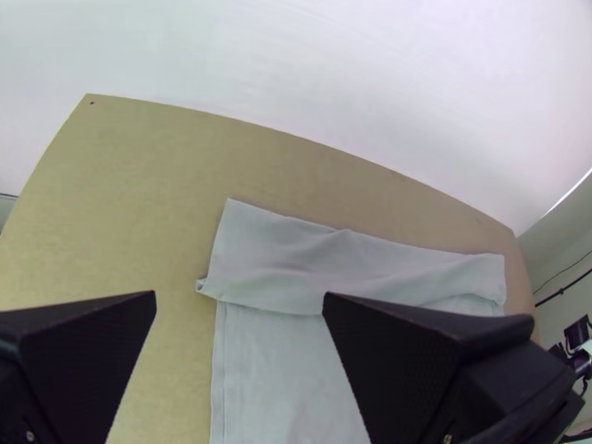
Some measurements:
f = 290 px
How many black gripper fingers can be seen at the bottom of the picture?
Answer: There are two black gripper fingers.
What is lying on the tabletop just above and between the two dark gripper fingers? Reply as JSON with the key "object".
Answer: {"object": "light grey cloth"}
pixel 286,312 vs the point located at 219,370, which is further away
Tell me briefly.
Answer: Pixel 286,312 is the farther one.
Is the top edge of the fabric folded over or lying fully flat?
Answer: Folded over
In terms of depth, which comes first from the camera: pixel 261,406 or pixel 200,425? Tell me briefly.
Answer: That would be pixel 200,425.
